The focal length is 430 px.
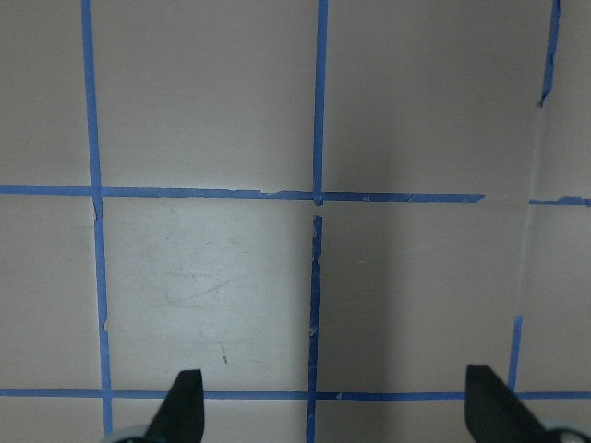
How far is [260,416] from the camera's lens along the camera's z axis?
516 millimetres

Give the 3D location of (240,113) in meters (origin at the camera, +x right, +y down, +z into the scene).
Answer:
(-0.061, -0.116, 0.456)

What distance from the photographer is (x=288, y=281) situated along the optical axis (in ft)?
1.605

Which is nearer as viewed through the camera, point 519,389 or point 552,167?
point 552,167

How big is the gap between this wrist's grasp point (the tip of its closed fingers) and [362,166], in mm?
337

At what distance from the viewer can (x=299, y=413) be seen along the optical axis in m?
0.517

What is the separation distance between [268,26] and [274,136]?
0.366ft

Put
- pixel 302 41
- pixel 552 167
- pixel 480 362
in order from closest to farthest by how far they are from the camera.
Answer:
pixel 302 41
pixel 552 167
pixel 480 362

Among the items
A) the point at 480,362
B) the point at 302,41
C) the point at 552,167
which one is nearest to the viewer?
the point at 302,41

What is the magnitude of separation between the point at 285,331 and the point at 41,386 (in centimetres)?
29.5

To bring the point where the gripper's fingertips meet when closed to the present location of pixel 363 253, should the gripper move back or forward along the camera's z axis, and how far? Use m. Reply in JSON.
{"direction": "forward", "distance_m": 0.326}

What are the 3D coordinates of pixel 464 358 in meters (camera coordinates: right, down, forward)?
(0.200, 0.162, 0.512)

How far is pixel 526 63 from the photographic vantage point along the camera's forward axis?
45.7 centimetres

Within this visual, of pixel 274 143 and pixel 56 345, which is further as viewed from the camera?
pixel 56 345

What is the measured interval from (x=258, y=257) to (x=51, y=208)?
0.759ft

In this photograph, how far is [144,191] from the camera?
467 millimetres

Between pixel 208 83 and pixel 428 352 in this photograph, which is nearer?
pixel 208 83

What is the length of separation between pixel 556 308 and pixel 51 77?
0.619m

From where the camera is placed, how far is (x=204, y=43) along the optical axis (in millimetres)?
443

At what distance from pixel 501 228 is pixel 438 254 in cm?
7.7

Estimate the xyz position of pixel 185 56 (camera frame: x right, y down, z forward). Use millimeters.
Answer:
(-117, -173, 445)

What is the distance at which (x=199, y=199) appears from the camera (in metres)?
0.470

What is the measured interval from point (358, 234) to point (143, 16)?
32.2 centimetres

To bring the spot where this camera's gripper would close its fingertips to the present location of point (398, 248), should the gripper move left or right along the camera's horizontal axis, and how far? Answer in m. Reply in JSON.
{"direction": "right", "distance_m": 0.102}

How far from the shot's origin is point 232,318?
0.494m

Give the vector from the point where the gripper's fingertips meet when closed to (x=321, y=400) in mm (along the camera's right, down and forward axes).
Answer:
(16, 156, 355)

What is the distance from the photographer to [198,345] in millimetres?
499
